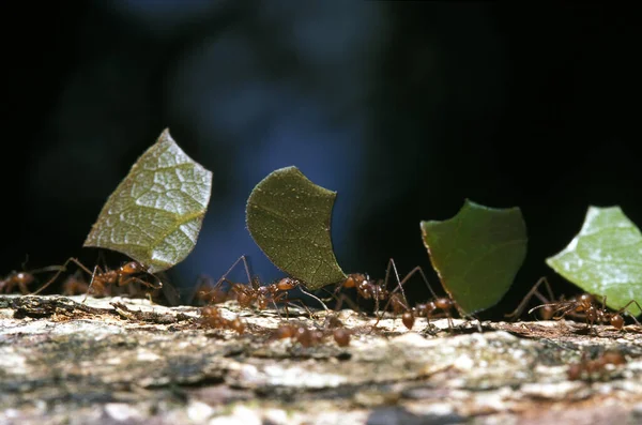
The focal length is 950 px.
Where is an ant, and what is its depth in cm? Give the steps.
Location: (107, 276)
Endpoints: (33, 292), (158, 279)
Apparent span = sqrt((158 - 33)^2 + (292 - 279)^2) = 126 px
True span: about 1.5 cm
Depth = focal length * true span / apparent span = 950 * 1.5 / 126 = 11.3 cm
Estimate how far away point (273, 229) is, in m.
0.091
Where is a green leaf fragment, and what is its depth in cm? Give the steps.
Location: (155, 208)
Endpoints: (125, 254), (188, 156)
Apparent span = sqrt((188 - 125)^2 + (254 - 156)^2) = 117 px
True span: about 1.2 cm
Depth = focal length * true span / apparent span = 950 * 1.2 / 117 = 9.7 cm
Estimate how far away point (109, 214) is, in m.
0.095
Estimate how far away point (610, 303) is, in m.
0.097
